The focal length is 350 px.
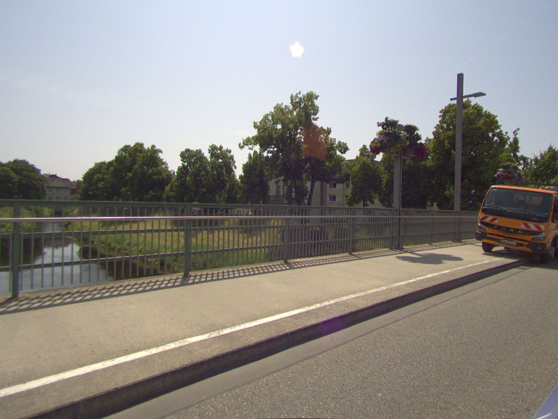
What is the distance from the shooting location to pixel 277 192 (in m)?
78.8

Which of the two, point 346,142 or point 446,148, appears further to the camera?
point 346,142

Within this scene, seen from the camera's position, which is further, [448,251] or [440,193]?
[440,193]

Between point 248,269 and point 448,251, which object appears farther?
point 248,269

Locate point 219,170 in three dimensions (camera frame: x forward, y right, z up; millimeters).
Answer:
(75979, -12732, 8151)

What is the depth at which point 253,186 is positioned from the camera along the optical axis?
67.5m

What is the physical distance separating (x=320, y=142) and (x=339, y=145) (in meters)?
3.35

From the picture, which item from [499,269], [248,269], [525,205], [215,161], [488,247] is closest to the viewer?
[499,269]

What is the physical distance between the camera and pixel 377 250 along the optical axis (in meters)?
10.5

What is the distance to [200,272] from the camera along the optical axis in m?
39.0

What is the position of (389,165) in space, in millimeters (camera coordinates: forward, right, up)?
(50605, 16452, 6280)

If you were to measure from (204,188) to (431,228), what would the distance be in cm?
6531

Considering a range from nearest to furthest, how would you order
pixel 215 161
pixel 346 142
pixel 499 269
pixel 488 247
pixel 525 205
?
1. pixel 499 269
2. pixel 525 205
3. pixel 488 247
4. pixel 346 142
5. pixel 215 161

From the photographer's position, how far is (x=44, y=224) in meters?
5.19

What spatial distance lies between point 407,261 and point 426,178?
128ft

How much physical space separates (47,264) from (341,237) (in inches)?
259

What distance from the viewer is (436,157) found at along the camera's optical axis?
42.4 m

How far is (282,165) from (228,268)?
20731mm

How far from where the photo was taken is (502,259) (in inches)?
362

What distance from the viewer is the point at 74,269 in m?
5.32

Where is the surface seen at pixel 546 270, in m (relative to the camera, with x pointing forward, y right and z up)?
(8.55, 6.86, -1.49)

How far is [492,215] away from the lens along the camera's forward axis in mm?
10573

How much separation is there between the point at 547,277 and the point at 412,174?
139 feet
